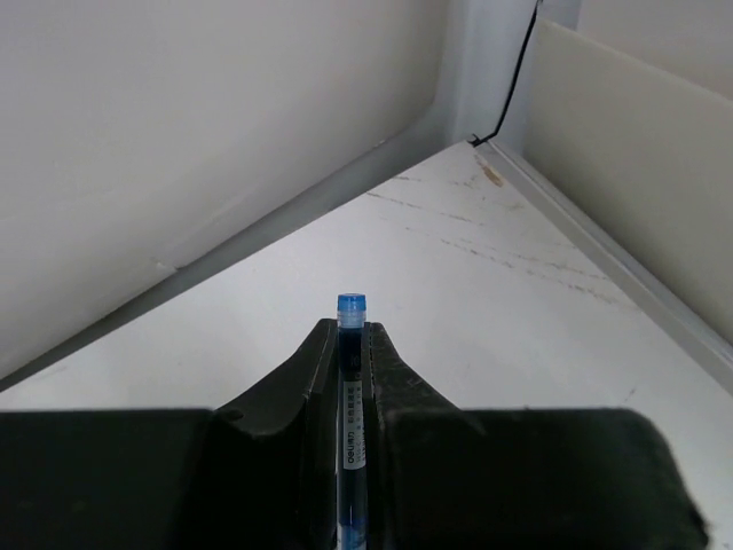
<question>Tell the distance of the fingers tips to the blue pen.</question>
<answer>2.2 cm.</answer>
